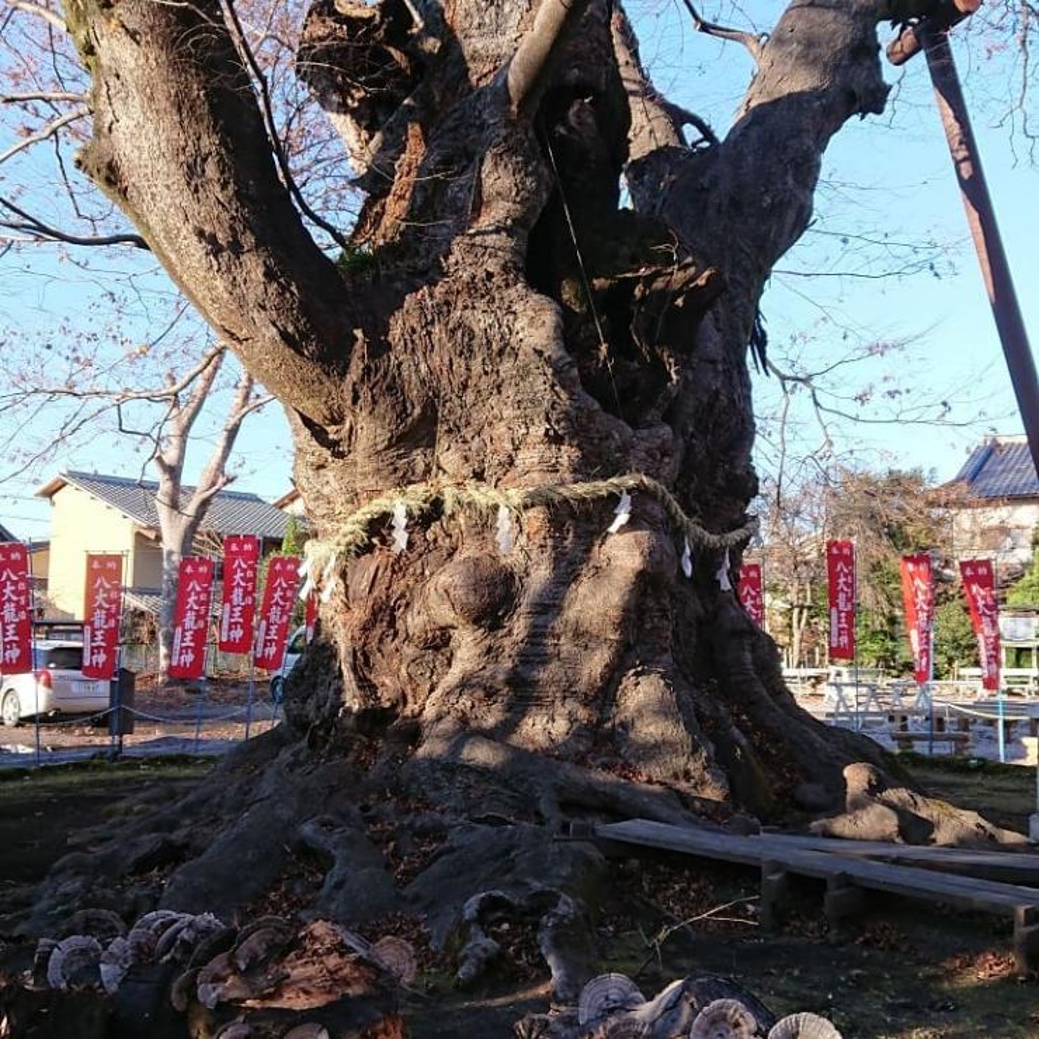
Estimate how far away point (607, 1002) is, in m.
3.00
